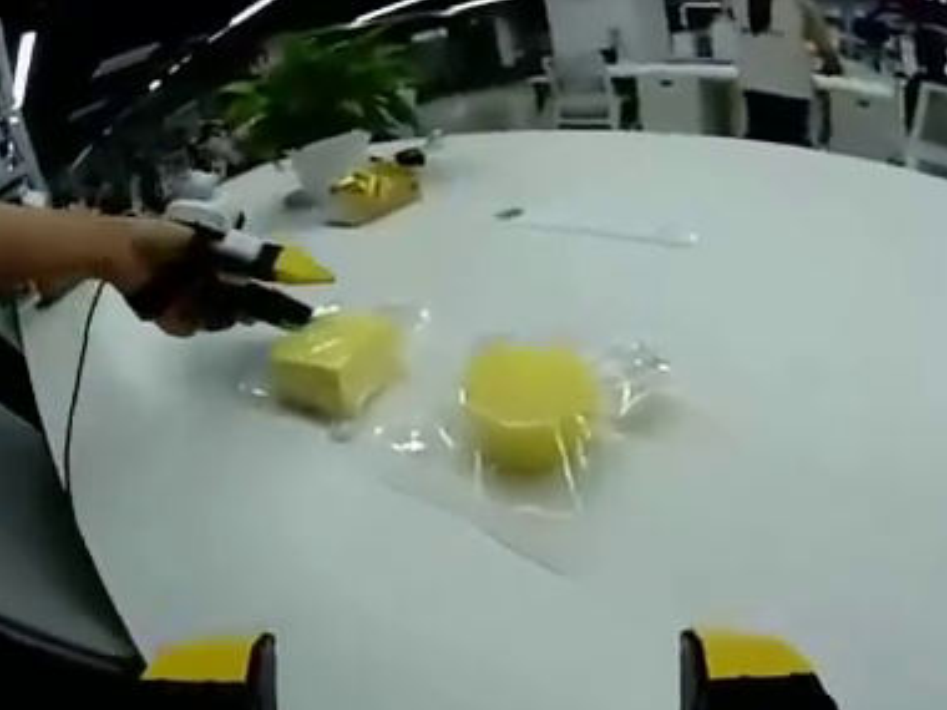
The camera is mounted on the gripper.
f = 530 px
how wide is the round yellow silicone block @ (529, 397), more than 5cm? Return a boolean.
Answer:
True
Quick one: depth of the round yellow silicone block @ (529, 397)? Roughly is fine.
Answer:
29cm.
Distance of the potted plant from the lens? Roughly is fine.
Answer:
76cm.
